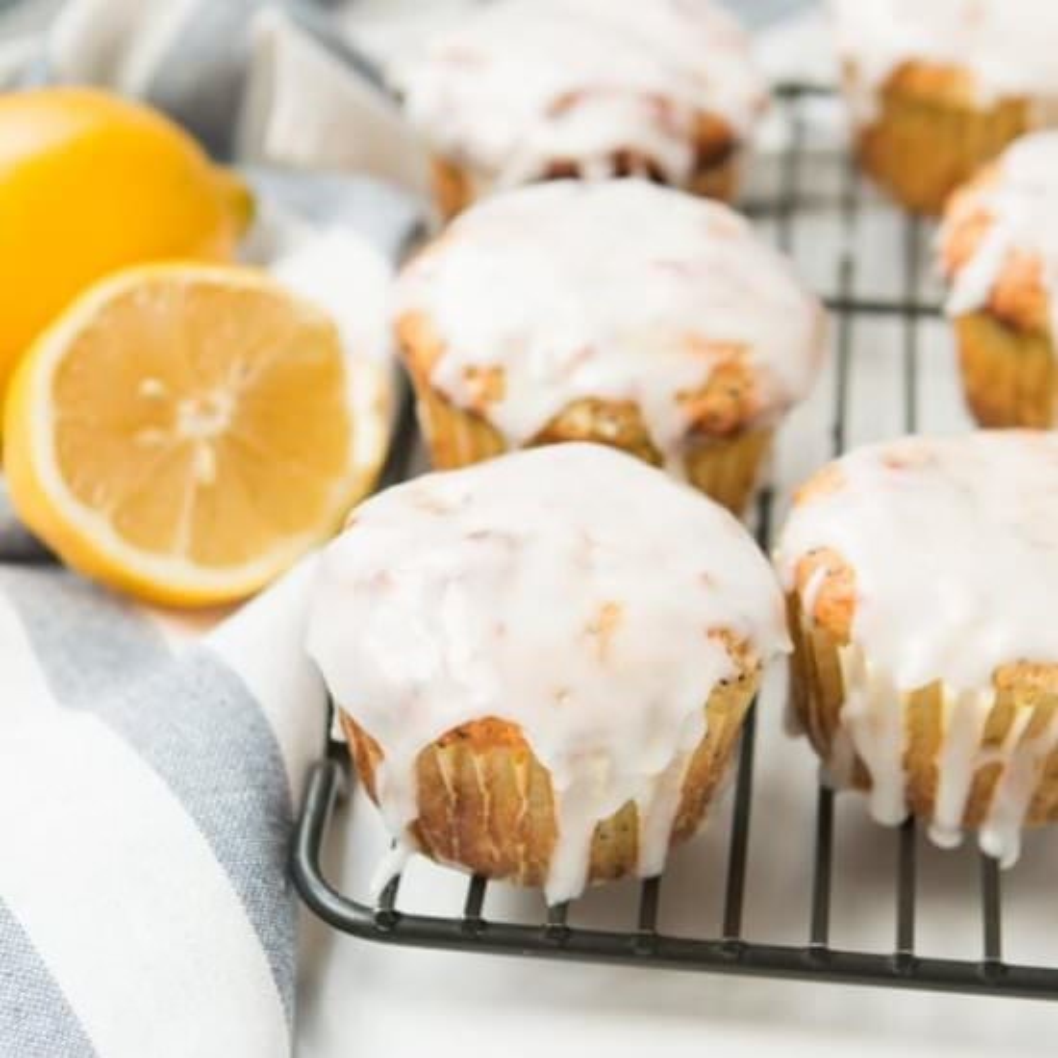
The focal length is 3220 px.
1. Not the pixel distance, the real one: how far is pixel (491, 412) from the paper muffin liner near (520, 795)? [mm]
99 millimeters.
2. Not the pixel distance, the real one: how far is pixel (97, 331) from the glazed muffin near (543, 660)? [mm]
141 millimeters.
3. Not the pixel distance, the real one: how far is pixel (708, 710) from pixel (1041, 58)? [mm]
223 millimeters.
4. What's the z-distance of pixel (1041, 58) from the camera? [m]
0.671 meters.
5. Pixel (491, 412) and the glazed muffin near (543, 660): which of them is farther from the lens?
Pixel (491, 412).
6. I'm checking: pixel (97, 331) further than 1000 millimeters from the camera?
No.
